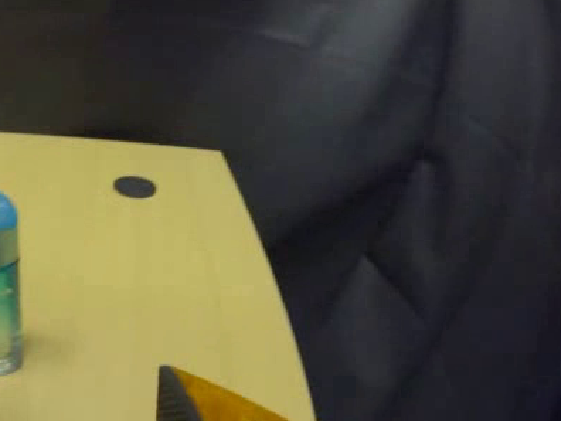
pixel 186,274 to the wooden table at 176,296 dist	3.8 centimeters.
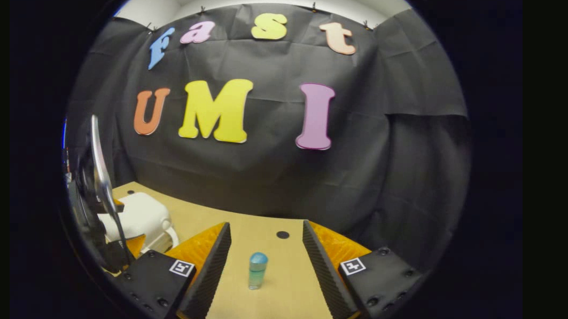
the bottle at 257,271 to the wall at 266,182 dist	53.4 centimeters.
